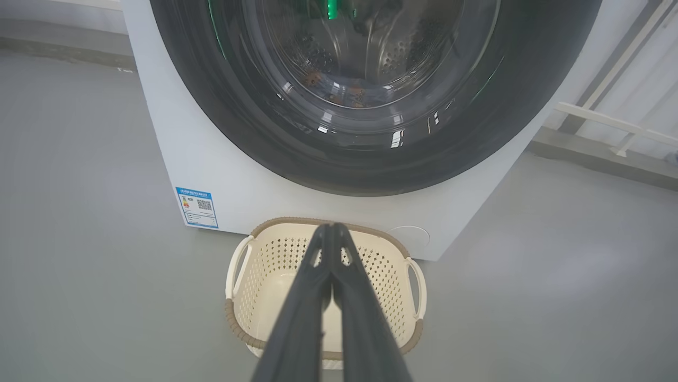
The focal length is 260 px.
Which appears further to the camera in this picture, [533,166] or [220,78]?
[533,166]

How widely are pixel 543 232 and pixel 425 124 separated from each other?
0.683 metres

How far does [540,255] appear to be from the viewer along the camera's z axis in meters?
0.687

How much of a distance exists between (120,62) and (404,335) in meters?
1.307

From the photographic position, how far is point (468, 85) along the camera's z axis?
31.7 centimetres

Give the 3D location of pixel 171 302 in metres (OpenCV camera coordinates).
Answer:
(-0.287, 0.201, 0.436)

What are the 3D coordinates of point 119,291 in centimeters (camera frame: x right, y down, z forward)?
(-37.8, 18.4, 43.2)

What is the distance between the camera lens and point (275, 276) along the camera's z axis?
50.9 centimetres

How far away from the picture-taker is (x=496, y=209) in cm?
80.9

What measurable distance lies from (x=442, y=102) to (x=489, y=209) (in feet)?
1.934

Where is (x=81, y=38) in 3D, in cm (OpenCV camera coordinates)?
(-100.2, -57.0, 94.1)

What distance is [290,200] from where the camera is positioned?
476 mm

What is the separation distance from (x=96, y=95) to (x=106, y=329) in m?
0.850

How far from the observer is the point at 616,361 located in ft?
1.590

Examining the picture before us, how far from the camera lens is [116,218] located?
0.534 m

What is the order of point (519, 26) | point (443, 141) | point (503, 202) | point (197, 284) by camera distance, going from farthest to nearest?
point (503, 202) → point (197, 284) → point (443, 141) → point (519, 26)

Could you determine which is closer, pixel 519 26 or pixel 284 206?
pixel 519 26

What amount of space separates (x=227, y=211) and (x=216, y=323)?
195 millimetres

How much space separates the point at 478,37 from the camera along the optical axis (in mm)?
298

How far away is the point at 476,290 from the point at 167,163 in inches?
26.08

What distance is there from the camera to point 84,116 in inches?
30.03

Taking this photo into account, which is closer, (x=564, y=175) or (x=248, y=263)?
(x=248, y=263)

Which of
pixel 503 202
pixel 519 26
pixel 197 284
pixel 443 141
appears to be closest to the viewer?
pixel 519 26
